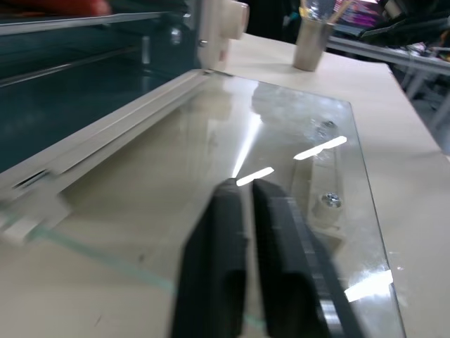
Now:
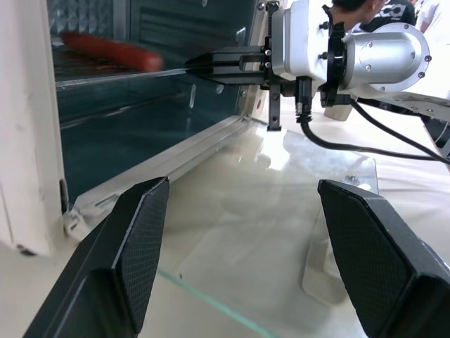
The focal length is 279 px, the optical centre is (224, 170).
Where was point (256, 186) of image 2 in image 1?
[225, 144]
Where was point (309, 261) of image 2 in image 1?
hidden
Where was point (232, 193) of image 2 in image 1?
[198, 154]
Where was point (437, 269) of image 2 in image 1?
on the gripper
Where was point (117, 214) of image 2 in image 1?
on the gripper
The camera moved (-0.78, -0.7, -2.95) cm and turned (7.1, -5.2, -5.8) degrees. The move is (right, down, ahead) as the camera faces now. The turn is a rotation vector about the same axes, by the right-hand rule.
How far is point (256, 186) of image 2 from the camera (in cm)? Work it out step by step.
Match in image 1: (225, 144)
Lens distortion: small
Without the rotation = (225, 144) rotated by (-7.1, 5.2, 5.8) degrees = (251, 180)
Shift in y = 180 − 186 = -6 px, too small to triangulate
Depth ≈ 26.8 cm
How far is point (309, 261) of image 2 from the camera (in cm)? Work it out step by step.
Match in image 1: hidden, so can't triangulate
Depth ≈ 19.7 cm
